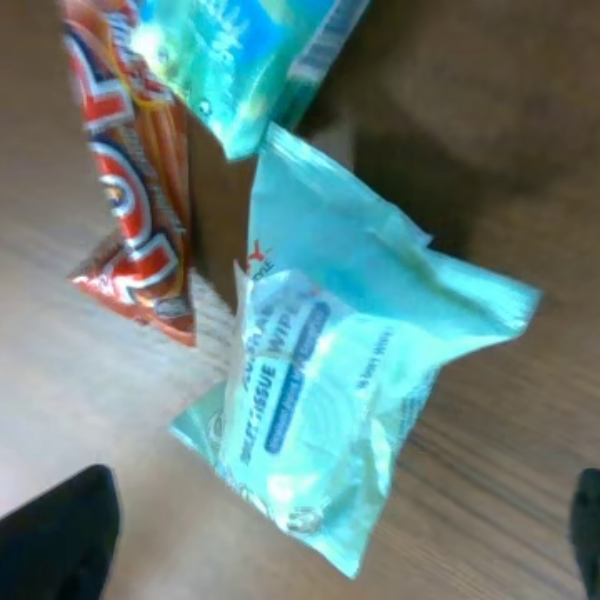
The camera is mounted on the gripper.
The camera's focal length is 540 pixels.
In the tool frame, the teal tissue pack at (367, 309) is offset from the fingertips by 0.2 inches to the right, 0.7 inches up and 1.5 inches forward.
